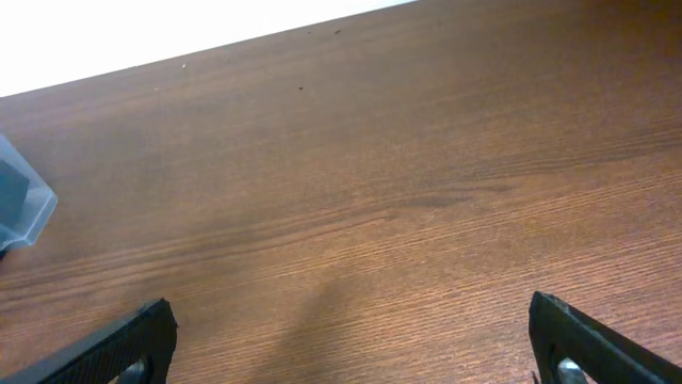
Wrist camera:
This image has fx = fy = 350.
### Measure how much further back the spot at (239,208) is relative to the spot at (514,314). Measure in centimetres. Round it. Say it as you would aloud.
nine centimetres

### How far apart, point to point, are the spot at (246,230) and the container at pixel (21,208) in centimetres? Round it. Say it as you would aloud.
twenty-two centimetres

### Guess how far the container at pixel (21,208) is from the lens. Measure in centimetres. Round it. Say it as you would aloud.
thirty-two centimetres

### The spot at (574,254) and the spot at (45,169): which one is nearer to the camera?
the spot at (574,254)

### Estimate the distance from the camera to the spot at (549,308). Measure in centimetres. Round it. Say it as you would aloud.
eight centimetres

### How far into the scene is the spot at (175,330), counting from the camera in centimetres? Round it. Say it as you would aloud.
ten centimetres

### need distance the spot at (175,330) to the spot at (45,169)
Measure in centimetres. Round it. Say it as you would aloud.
forty-two centimetres

